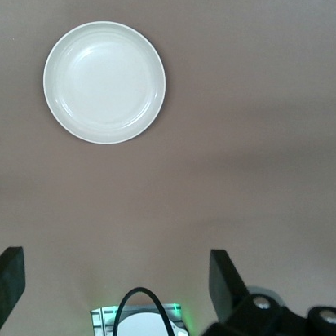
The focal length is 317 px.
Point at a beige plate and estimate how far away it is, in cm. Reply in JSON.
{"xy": [104, 82], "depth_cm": 53.3}
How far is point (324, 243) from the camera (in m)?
0.636
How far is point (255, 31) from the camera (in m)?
0.515
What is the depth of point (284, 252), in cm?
64.1
